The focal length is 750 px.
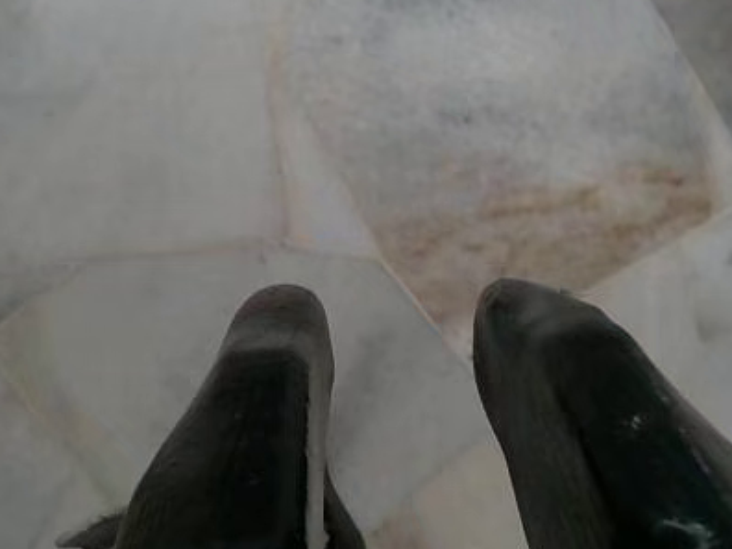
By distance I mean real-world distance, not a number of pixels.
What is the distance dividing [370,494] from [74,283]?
0.33 metres

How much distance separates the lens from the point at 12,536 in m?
0.65

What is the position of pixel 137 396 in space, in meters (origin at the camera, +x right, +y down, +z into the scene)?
(-0.206, 0.110, 0.662)

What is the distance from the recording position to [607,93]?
68.5 centimetres

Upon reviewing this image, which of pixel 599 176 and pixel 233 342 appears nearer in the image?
pixel 233 342

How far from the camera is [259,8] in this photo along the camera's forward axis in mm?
681

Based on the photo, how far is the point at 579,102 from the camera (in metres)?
0.68

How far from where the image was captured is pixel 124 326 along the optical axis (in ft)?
2.18

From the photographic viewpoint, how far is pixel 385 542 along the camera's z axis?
2.163ft

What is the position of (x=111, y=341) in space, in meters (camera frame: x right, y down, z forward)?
(-0.231, 0.060, 0.664)

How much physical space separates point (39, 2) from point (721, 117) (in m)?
0.64

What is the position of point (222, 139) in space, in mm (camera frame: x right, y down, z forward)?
(-132, -124, 674)

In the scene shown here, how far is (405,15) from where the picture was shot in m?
0.68

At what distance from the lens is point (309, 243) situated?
669mm

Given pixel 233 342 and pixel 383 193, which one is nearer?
pixel 233 342

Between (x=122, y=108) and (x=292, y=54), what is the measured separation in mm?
166

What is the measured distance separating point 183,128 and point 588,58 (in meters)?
0.38

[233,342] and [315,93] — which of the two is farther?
[315,93]

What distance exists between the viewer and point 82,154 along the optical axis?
2.208 feet

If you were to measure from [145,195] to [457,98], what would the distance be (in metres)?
0.30

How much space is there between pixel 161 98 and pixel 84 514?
1.258 feet
